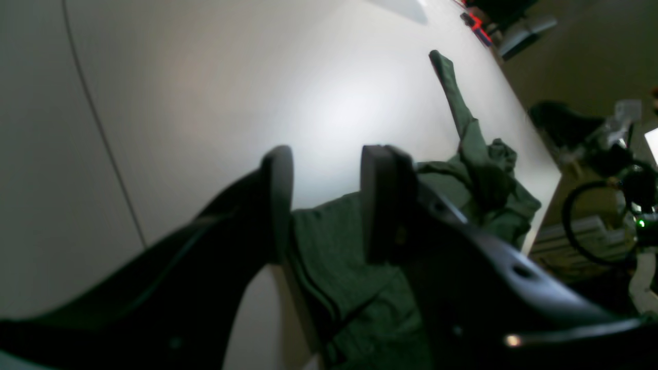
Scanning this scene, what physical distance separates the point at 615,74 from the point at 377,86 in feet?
7.261

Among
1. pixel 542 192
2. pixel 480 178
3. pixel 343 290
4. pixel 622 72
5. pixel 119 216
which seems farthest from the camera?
pixel 622 72

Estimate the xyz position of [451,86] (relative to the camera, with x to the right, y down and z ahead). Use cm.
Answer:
(25.5, -22.3, 61.0)

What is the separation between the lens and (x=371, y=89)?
0.414 m

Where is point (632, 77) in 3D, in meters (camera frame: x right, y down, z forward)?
(1.844, -0.682, 1.686)

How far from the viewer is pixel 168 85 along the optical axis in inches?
8.56

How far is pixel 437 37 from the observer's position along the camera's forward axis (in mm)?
722

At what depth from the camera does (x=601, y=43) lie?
1.719 m

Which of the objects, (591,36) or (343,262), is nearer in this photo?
(343,262)

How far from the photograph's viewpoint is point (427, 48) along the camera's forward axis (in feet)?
2.098

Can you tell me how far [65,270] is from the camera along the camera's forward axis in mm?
140

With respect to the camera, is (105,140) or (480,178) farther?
(480,178)

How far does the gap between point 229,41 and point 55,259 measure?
23.1cm

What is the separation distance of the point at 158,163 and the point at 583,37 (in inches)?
98.96

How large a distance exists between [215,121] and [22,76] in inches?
4.39

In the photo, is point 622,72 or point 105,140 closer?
point 105,140

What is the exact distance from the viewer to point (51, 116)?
0.163 m

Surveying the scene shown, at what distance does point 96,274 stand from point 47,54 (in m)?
0.145

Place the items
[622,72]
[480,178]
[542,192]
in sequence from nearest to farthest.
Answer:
[480,178] < [542,192] < [622,72]

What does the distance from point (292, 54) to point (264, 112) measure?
4.32 inches

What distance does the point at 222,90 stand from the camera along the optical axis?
9.72 inches

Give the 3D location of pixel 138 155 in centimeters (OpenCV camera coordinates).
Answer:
(-12.9, -2.1, 18.3)

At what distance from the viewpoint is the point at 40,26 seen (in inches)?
7.02
